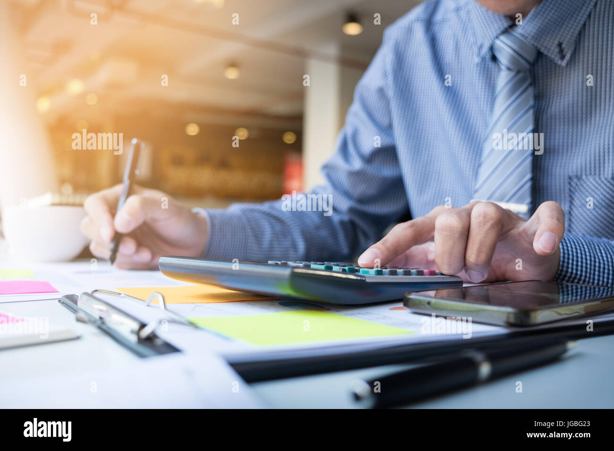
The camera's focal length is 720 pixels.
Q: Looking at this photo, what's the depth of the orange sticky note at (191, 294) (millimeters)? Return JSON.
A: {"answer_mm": 506}
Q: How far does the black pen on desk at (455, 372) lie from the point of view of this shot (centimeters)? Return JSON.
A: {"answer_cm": 32.2}
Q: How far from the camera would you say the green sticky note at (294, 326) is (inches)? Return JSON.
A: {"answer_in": 15.4}
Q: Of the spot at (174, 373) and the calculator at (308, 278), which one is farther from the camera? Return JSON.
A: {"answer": "calculator at (308, 278)"}
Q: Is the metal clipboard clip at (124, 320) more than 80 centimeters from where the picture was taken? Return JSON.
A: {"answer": false}
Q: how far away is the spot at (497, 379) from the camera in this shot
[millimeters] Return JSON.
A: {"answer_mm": 337}
